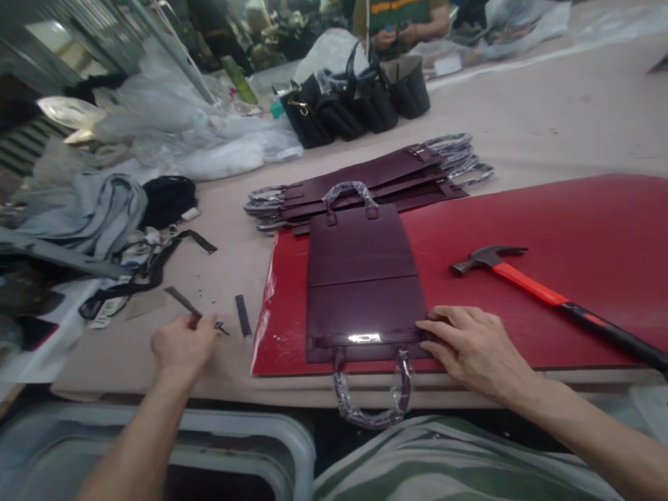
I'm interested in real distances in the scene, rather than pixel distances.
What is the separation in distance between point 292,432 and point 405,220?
0.522 m

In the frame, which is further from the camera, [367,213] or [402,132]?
[402,132]

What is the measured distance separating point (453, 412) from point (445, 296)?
21.8 cm

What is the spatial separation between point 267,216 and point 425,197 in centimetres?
35.8

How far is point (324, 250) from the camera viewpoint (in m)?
0.471

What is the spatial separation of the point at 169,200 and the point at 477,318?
875 mm

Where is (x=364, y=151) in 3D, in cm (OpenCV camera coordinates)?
(8.9, -38.3, 75.4)

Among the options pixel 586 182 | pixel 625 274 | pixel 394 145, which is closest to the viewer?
pixel 625 274

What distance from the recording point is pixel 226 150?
825mm

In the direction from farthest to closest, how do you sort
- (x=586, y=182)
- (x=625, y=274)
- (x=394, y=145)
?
(x=394, y=145), (x=586, y=182), (x=625, y=274)

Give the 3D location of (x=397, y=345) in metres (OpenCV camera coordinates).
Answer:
(0.085, 0.170, 0.321)

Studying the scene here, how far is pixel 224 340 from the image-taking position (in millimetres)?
423

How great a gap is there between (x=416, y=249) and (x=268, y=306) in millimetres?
289

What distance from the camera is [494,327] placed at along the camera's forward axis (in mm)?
281

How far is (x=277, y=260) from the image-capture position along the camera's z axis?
19.92 inches

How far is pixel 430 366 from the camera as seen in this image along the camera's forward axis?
29.7cm

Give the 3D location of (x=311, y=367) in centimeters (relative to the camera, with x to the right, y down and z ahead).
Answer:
(-3.1, 22.0, 33.7)

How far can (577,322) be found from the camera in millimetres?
285

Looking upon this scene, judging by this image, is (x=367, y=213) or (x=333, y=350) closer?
(x=333, y=350)

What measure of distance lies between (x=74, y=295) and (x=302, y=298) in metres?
0.559

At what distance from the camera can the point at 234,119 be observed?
2.837ft

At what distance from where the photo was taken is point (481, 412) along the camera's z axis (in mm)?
319

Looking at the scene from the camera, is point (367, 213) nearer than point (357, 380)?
No
